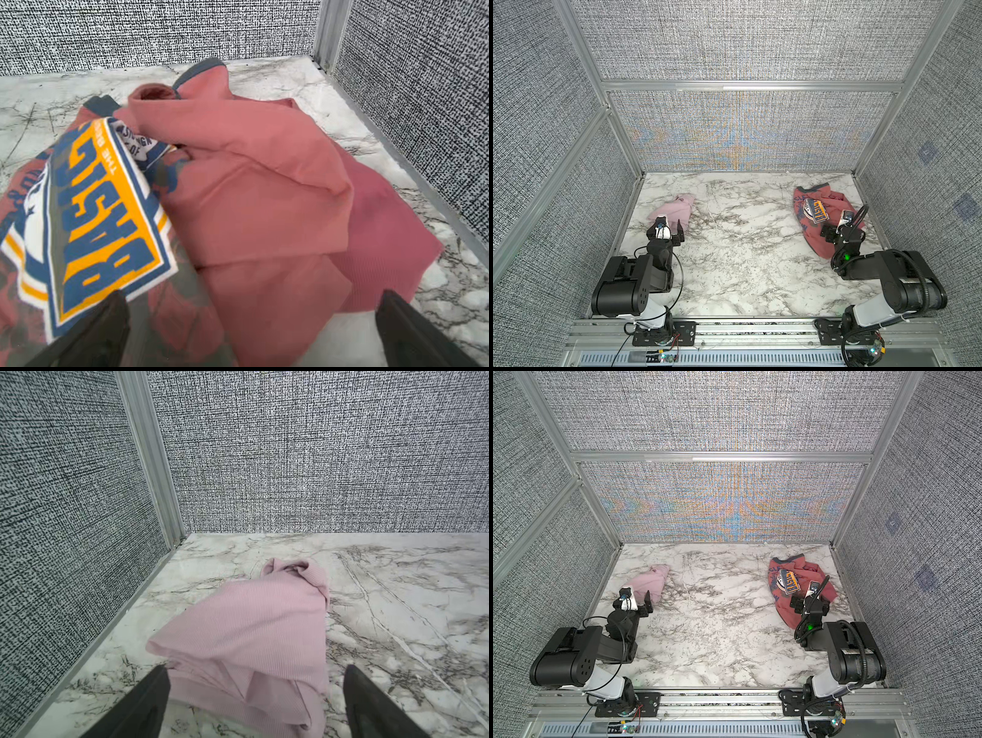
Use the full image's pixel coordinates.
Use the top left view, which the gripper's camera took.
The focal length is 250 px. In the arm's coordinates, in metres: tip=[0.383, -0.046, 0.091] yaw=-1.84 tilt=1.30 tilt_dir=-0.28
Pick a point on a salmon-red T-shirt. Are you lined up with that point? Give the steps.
Salmon-red T-shirt: at (247, 178)
Where the gripper would land if lowered vertically: (250, 334)
Gap right in the image: about -0.004 m
Gap up in the image: about 0.074 m
Image right, in the arm's axes = (cos(yaw), sin(yaw)) = (cos(-1.84), sin(-1.84)) = (-0.266, -0.964)
Image up, in the arm's axes = (-sin(yaw), cos(yaw)) = (0.964, -0.266)
Move = gap right * image right + gap up * image up = -0.004 * (-0.266, -0.964) + 0.074 * (0.964, -0.266) = (0.072, -0.016) m
Goal = tip + move = (0.383, -0.046) + (0.072, -0.016) = (0.455, -0.062) m
Distance to move = sqrt(0.072^2 + (-0.016)^2) = 0.074 m
Lined up (within 0.02 m)? 0.074 >= 0.02, so no
